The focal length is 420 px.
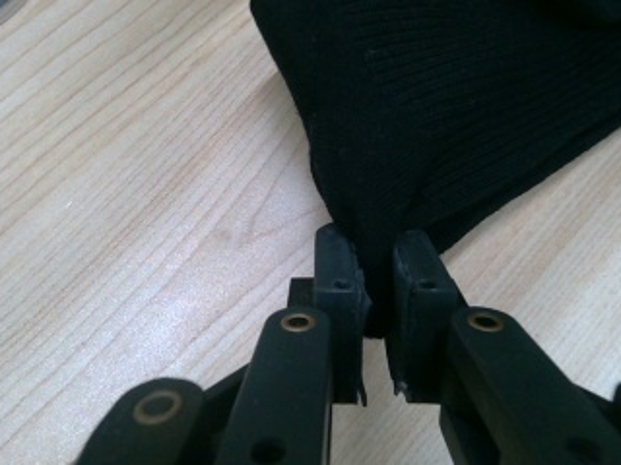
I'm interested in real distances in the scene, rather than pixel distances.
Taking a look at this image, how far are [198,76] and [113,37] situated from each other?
0.034 meters

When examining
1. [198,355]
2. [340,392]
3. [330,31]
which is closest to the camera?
[340,392]

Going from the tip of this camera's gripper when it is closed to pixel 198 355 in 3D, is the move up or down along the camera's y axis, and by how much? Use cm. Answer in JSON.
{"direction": "down", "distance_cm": 3.0}

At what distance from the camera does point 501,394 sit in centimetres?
5.4

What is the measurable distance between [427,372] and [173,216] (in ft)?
0.301

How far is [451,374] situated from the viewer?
0.071 m

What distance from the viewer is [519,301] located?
0.417 feet

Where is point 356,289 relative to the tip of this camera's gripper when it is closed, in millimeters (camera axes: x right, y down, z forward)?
(-6, 4, -36)

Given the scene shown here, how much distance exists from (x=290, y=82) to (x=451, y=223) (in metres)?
0.057

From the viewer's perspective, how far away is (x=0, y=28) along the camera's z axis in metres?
0.147

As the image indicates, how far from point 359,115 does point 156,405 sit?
0.073m

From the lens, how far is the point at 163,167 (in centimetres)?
13.7

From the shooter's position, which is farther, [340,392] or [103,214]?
[103,214]

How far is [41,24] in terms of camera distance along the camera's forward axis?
0.148 meters

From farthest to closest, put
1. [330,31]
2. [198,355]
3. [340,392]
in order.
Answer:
[198,355], [330,31], [340,392]

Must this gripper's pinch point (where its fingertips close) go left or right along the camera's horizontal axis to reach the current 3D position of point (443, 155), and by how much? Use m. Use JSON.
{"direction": "right", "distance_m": 0.021}

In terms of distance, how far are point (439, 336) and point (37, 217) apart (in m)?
0.126

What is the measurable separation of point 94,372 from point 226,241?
0.177ft

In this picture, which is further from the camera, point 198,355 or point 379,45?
point 198,355

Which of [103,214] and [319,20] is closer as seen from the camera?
[319,20]

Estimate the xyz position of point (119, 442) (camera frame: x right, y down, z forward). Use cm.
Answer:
(-2.3, 2.6, 5.1)

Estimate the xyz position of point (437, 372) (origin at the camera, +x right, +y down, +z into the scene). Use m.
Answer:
(0.023, 0.026, 0.076)

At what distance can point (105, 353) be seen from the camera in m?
0.125

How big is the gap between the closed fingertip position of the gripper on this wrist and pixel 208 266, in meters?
0.049

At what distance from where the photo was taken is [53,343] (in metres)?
0.126

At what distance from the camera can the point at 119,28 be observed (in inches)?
5.81

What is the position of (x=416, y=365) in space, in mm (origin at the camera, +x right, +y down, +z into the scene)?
(19, 24, 76)
